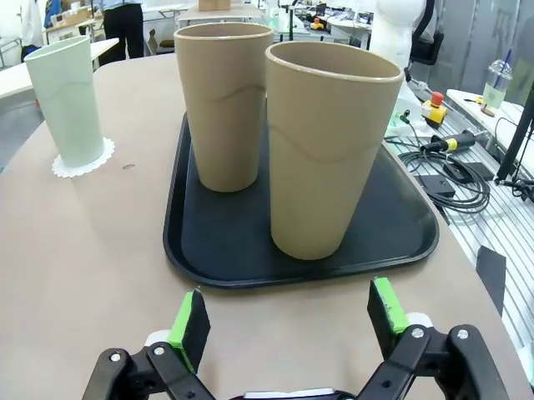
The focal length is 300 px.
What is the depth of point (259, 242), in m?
0.26
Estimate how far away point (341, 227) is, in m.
0.23
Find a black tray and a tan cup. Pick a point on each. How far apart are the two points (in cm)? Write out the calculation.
Black tray: pixel (218, 242), depth ~ 26.1 cm
Tan cup: pixel (332, 93), depth ~ 14.5 cm
Difference in the image plane ~ 11.9 cm
Depth difference = 26.1 - 14.5 = 11.6 cm
Straight-line distance = sqrt(difference in the image plane**2 + depth difference**2) = sqrt(11.9**2 + 11.6**2) = 16.6 cm
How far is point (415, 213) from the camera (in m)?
0.30
